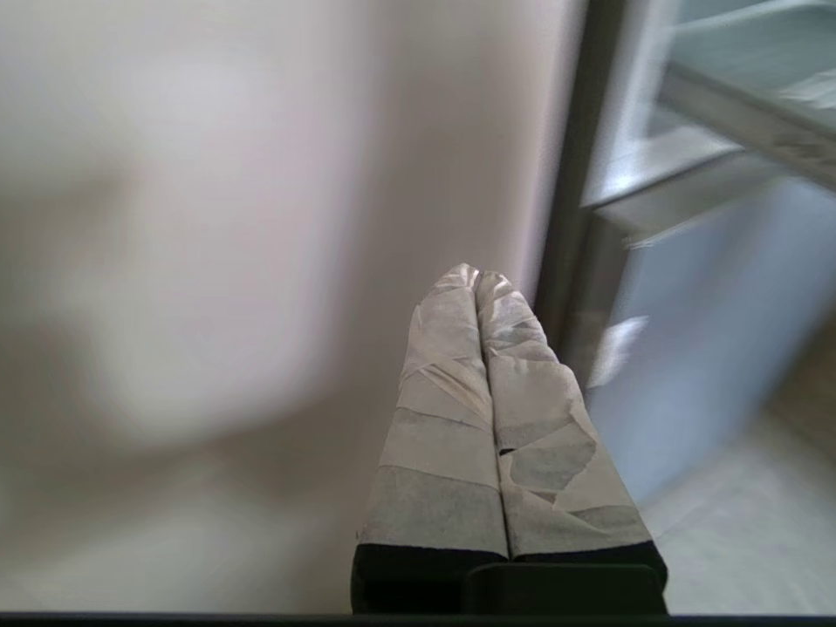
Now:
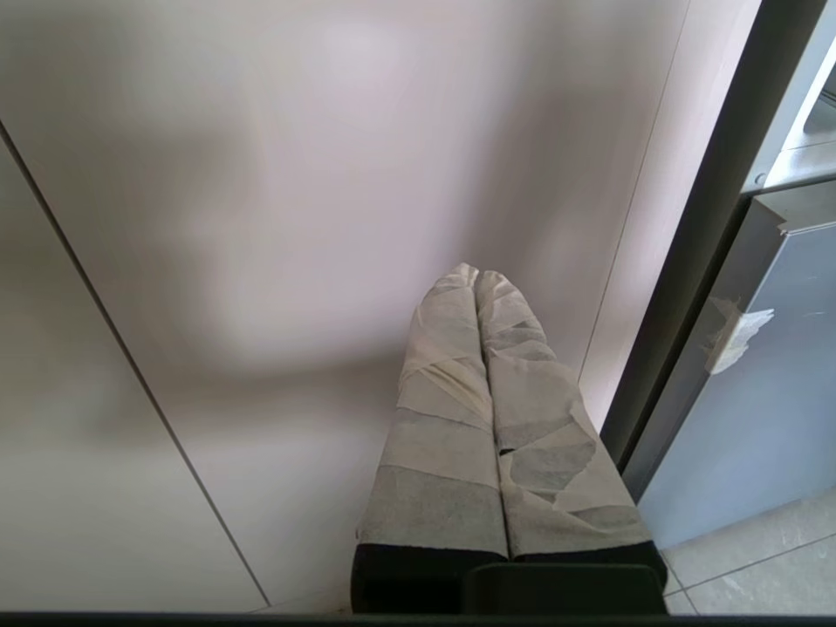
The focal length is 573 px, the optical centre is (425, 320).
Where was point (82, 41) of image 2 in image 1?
out of view
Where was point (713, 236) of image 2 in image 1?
[568, 253]
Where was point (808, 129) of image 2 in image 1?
[632, 137]
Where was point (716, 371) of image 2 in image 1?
[602, 382]
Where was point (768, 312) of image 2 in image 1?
[642, 319]
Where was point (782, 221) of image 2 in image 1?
[633, 230]
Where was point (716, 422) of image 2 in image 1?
[608, 428]
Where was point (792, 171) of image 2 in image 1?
[624, 179]
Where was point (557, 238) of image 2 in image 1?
[406, 287]
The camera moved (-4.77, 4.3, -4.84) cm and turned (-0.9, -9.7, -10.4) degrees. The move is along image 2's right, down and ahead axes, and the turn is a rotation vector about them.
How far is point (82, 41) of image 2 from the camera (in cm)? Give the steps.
In image 1: out of view, so can't triangulate
Depth by eye ≈ 28.3 cm
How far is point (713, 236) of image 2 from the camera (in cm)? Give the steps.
In image 1: (568, 253)
Lens distortion: small
With the camera's turn undone = (568, 253) rotated by (0.9, 9.7, 10.4) degrees = (688, 277)
Parallax in y = 277 − 236 = 41 px
Pixels from centre = 277 − 320 = -43 px
Depth = (focal length × move down − pixels from centre × move ahead) ÷ parallax = (573 × 4.3 − (-43) × (-4.84)) ÷ 41 = (2463.9 − 208.12) ÷ 41 = 2255.78 ÷ 41 = 55.0 cm
